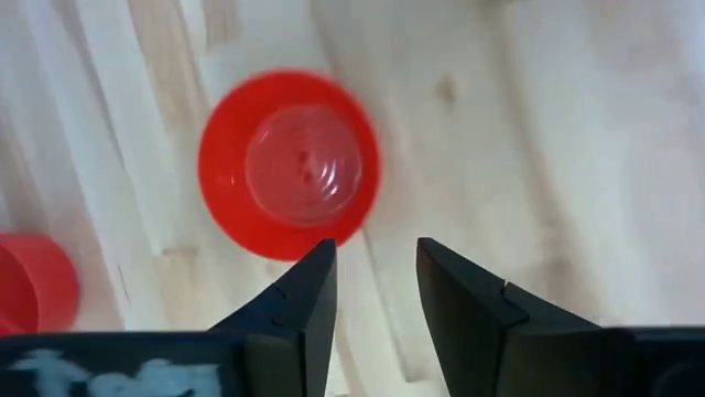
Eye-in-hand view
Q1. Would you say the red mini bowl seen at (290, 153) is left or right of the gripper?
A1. left

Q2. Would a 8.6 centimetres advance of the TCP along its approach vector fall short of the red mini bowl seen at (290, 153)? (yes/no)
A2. yes

